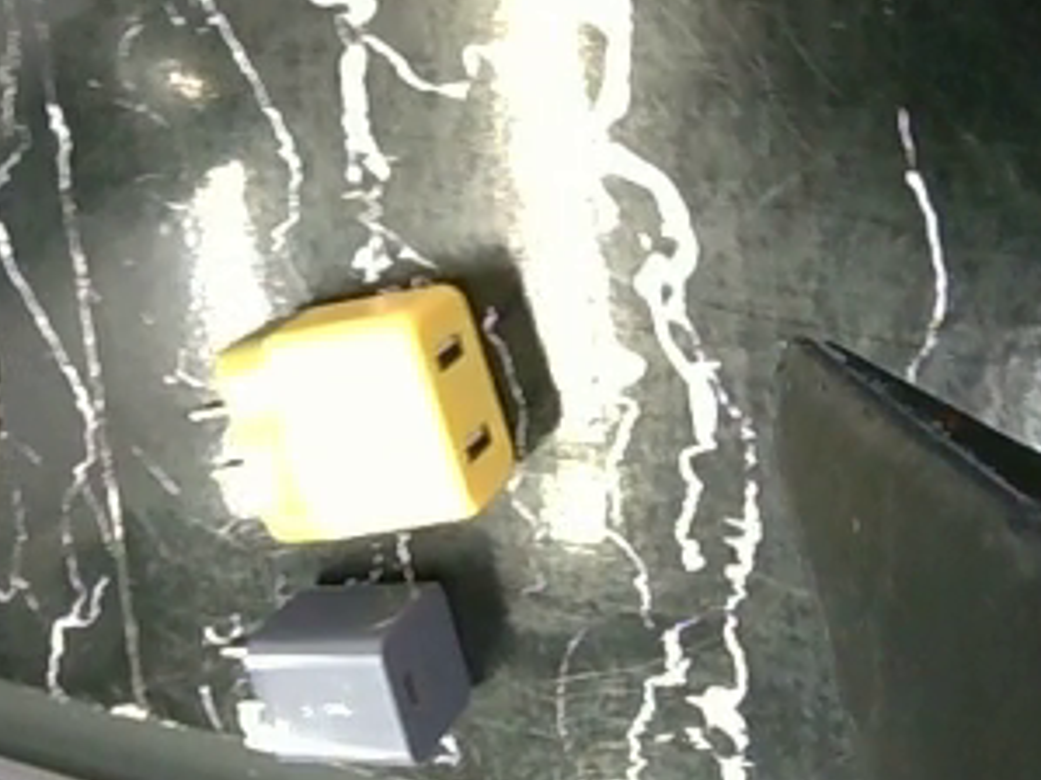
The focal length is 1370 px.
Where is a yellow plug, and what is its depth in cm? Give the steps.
Pixel: (363, 405)
Opposite edges: (230, 444), (497, 391)
Size in pixels = √((497 - 230)² + (444 - 391)²) = 272 px
Actual size ≈ 5.2 cm
Depth = focal length · actual size / size in pixels = 1370 · 5.2 / 272 = 26.2 cm
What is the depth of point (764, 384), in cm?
23.8
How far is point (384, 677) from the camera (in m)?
0.26
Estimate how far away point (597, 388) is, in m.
0.25
